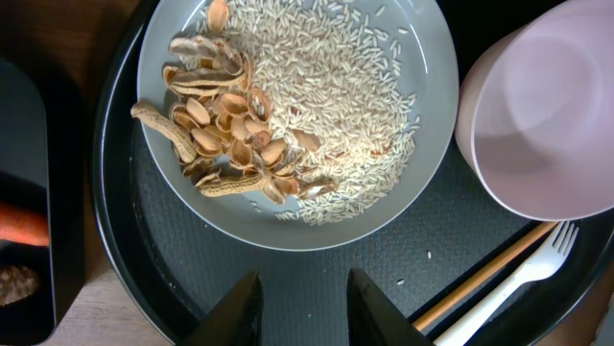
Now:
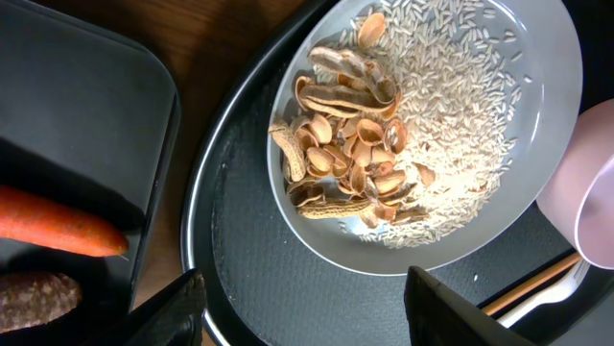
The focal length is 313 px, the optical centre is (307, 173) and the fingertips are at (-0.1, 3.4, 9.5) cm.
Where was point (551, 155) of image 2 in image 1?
[448, 103]
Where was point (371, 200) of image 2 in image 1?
[260, 172]
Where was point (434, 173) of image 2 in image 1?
[315, 137]
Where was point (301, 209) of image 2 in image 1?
[199, 188]
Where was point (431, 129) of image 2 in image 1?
[294, 92]
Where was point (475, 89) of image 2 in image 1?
[342, 49]
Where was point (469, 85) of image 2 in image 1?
[333, 46]
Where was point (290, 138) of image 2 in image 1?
[159, 120]
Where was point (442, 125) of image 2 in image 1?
[305, 87]
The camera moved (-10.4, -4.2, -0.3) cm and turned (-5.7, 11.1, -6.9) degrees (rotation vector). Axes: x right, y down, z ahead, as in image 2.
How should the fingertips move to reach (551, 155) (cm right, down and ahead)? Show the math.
In image 1: (448, 103)
Lens distortion: small
Without the rotation = (448, 103) rotated by (5.7, -11.1, 6.9) degrees = (391, 89)
Parallax in x = 391 - 551 = -160 px
Pixels from centre = 391 - 307 = 84 px
Depth = (focal length * move right - pixels from centre * move ahead) / parallax = (313 * (-10.4) - 84 * (-0.3)) / (-160) = (-3255.2 - (-25.2)) / (-160) = -3230 / (-160) = 20.2 cm
Right of the camera ~ 16.0 cm
Down from the camera ~ -1.2 cm
From the fingertips = (right, down, depth) - fingertips = (16.0, -1.2, 20.2) - (-0.1, 3.4, 9.5) = (16.1, -4.6, 10.7) cm
If I closed now, would that point be between the fingertips? no
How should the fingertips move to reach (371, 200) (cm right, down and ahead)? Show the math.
In image 1: (260, 172)
Lens distortion: small
Without the rotation = (260, 172) rotated by (5.7, -11.1, 6.9) degrees = (197, 130)
Parallax in x = 197 - 371 = -174 px
Pixels from centre = 197 - 307 = -110 px
Depth = (focal length * move right - pixels from centre * move ahead) / parallax = (313 * (-10.4) - (-110) * (-0.3)) / (-174) = (-3255.2 - 33) / (-174) = -3288.2 / (-174) = 18.9 cm
Right of the camera = (x - centre x) * depth / focal length = (371 - 307) * 18.9 / 313 = 3.9 cm
Down from the camera = (y - centre y) * depth / focal length = (200 - 173) * 18.9 / 313 = 1.6 cm
From the fingertips = (right, down, depth) - fingertips = (3.9, 1.6, 18.9) - (-0.1, 3.4, 9.5) = (4.0, -1.8, 9.4) cm
If I closed now, would that point be between the fingertips? no
